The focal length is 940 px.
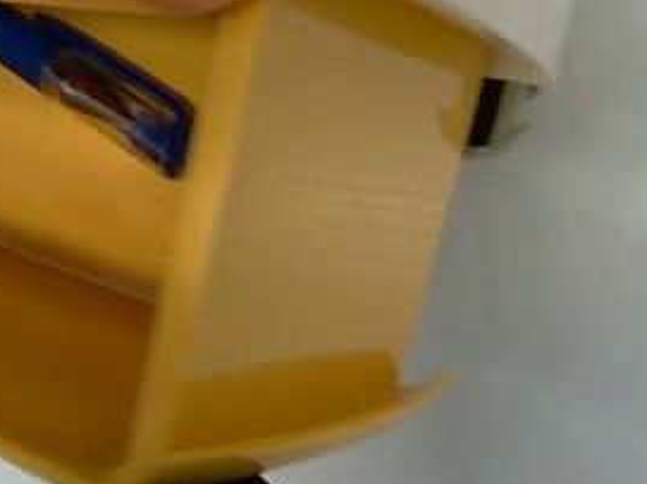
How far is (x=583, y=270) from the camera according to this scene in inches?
9.42

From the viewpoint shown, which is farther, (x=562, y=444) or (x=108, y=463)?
(x=562, y=444)

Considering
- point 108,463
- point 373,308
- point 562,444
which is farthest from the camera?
point 562,444

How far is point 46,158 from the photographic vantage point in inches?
7.24

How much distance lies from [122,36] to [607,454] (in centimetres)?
15.2

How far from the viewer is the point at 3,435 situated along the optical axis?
108 mm

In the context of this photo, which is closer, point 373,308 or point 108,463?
point 108,463

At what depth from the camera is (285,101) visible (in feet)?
0.33

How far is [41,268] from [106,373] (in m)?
0.05

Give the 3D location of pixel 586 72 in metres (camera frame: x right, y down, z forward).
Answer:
(0.062, -0.041, 0.239)

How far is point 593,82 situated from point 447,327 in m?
0.07

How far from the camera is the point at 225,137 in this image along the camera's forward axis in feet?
0.31

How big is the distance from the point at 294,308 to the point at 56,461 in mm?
33

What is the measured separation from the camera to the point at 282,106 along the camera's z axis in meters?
0.10

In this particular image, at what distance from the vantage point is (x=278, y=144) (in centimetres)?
10.0

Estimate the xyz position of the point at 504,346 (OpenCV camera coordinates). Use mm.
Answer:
(45, 27, 248)

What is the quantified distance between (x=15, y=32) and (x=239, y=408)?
10.5cm

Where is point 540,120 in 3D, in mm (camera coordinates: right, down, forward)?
(53, -30, 244)

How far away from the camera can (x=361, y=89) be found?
111 millimetres

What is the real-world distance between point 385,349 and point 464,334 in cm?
12.1

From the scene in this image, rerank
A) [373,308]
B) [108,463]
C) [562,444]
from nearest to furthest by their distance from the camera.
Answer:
[108,463] → [373,308] → [562,444]

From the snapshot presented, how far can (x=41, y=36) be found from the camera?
0.572 feet
